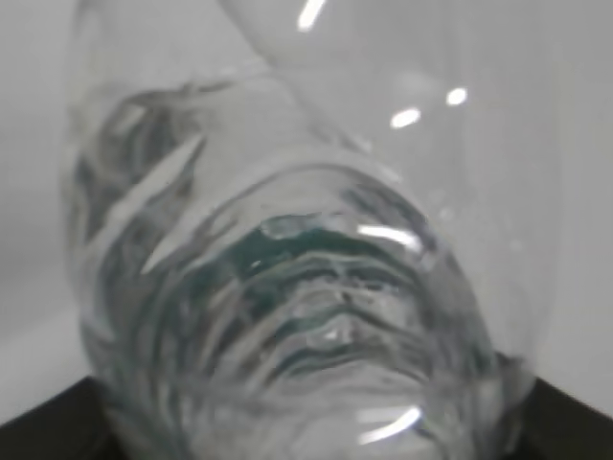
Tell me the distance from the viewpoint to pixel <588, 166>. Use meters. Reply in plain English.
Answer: Pixel <588, 166> has a depth from the camera of 0.390 m.
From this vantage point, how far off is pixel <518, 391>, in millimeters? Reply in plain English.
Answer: Measured from the camera, pixel <518, 391> is 80 mm away.
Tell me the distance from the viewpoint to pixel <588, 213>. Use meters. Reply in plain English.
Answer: Seen from the camera, pixel <588, 213> lies at a depth of 0.397 m.
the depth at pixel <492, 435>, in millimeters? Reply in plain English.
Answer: Pixel <492, 435> appears at a camera distance of 74 mm.
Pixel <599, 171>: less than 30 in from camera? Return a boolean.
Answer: true
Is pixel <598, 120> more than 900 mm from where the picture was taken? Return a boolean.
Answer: false
